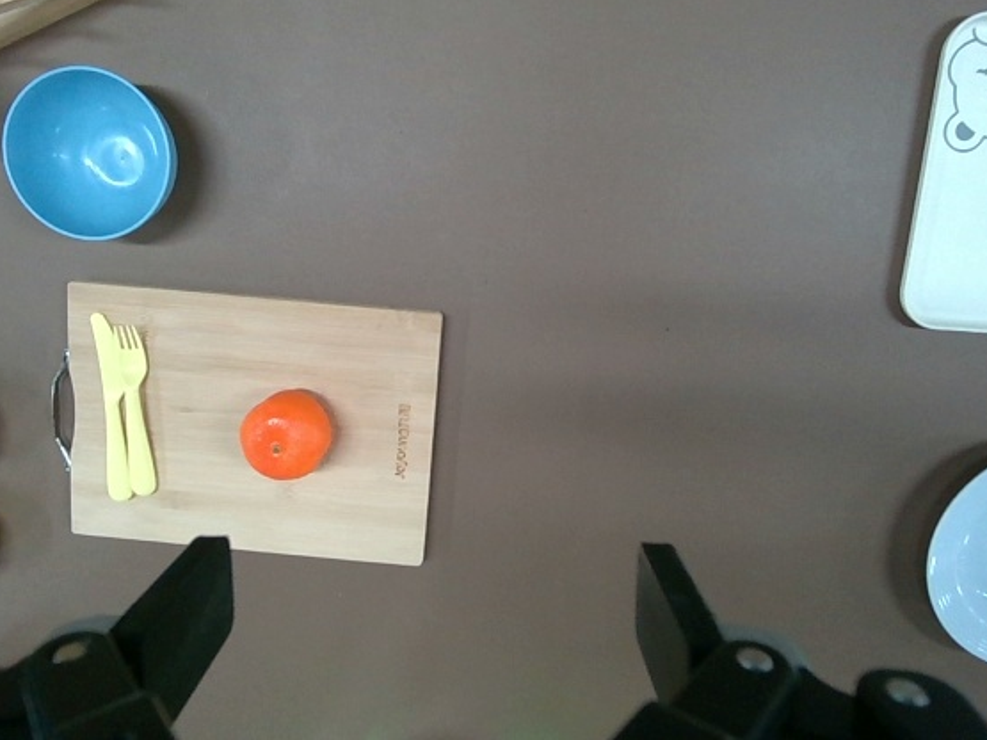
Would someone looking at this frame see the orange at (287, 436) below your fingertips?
No.
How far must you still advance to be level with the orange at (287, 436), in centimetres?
39.2 cm.
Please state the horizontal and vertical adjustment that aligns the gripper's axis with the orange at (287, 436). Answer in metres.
0.146 m left, 0.067 m down.
